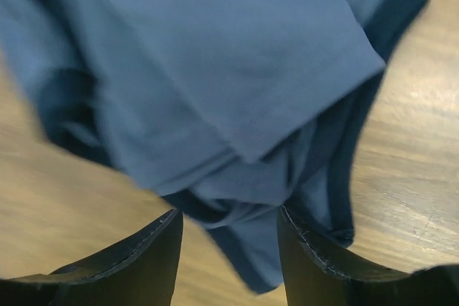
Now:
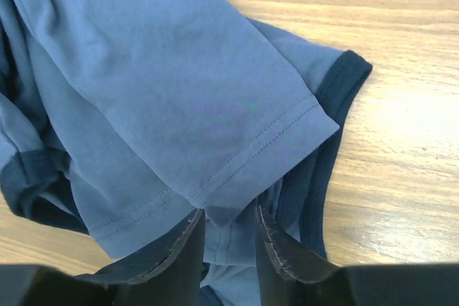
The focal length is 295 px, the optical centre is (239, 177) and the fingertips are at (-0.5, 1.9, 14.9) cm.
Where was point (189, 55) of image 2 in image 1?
out of view
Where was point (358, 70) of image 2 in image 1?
[413, 2]
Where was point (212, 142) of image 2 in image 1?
[250, 73]
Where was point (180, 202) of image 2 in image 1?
[210, 134]
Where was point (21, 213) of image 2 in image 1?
[55, 139]
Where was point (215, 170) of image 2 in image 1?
[249, 102]
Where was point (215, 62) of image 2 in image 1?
out of view
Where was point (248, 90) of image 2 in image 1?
[294, 18]
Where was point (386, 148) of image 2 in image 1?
[428, 94]
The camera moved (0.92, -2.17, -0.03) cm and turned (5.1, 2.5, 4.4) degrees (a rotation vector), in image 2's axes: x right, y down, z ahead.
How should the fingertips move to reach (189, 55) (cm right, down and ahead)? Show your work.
Match in image 1: out of view, so can't triangulate
Estimated depth ~ 15.6 cm
Right of the camera = (x - centre x) * depth / focal length = (189 - 239) * 15.6 / 295 = -2.6 cm
Down from the camera = (y - centre y) * depth / focal length = (55 - 177) * 15.6 / 295 = -6.5 cm
Offset = (right, down, depth) - fingertips = (-2.6, -6.5, 15.6) - (-0.5, 1.9, 14.9) = (-2.1, -8.4, 0.7) cm
Would the fingertips close on that exact spot? no
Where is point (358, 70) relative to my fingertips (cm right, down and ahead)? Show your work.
Match in image 1: (413, 2)
Lens distortion: small
Without the rotation = (413, 2) rotated by (-5.1, -2.5, -4.4) degrees = (377, 28)
Disparity in y = 28 - 70 = -42 px
Pixels from centre = 28 - 177 = -149 px
Depth = (focal length * move down - pixels from centre * move ahead) / disparity = (295 * (-2.17) - (-149) * (-0.03)) / (-42) = (-640.15 - 4.47) / (-42) = -644.62 / (-42) = 15.3 cm
Right of the camera = (x - centre x) * depth / focal length = (358 - 239) * 15.3 / 295 = 6.2 cm
Down from the camera = (y - centre y) * depth / focal length = (70 - 177) * 15.3 / 295 = -5.5 cm
Offset = (right, down, depth) - fingertips = (6.2, -5.5, 15.3) - (-0.5, 1.9, 14.9) = (6.7, -7.4, 0.4) cm
Would the fingertips close on that exact spot? no
